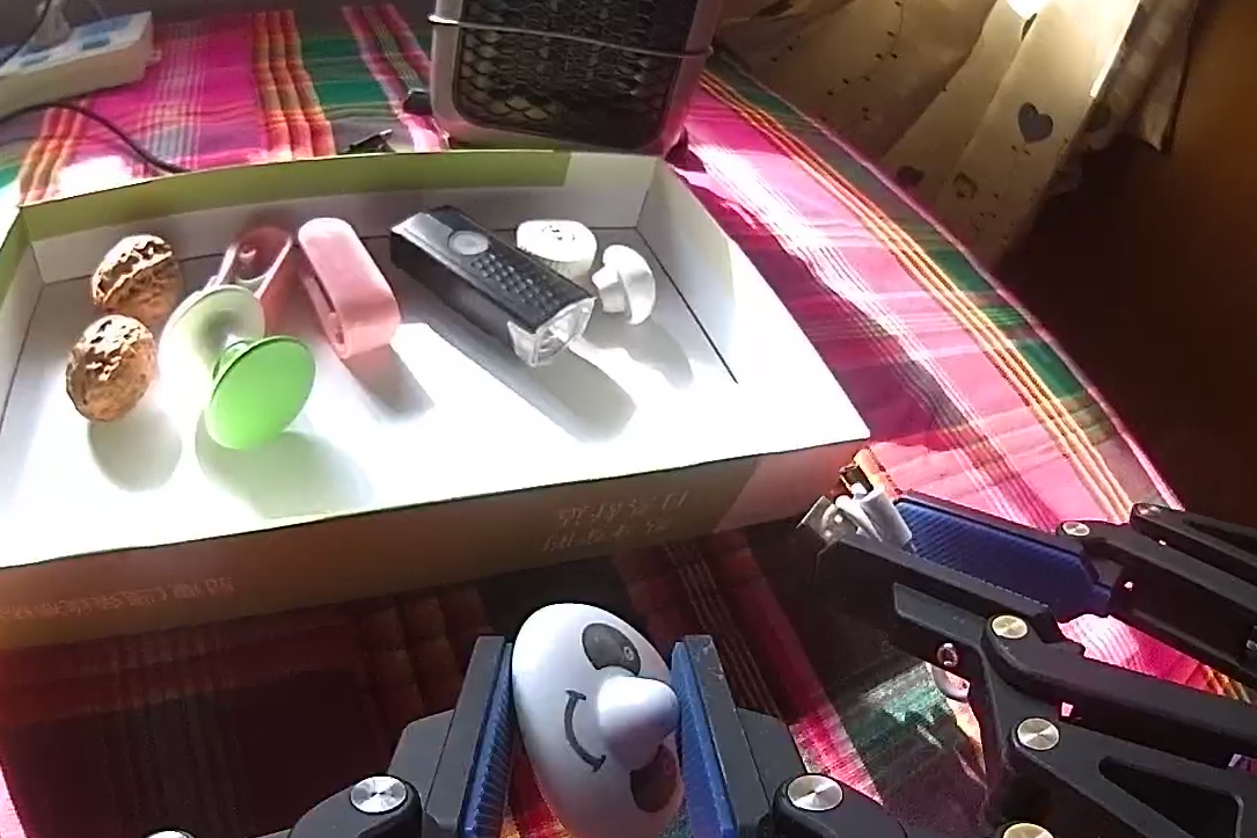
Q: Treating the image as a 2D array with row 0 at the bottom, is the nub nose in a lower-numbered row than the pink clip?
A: Yes.
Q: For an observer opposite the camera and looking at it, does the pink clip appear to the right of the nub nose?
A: Yes.
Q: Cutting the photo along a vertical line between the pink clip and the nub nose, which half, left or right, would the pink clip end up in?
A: Left.
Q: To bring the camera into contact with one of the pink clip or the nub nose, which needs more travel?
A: The pink clip.
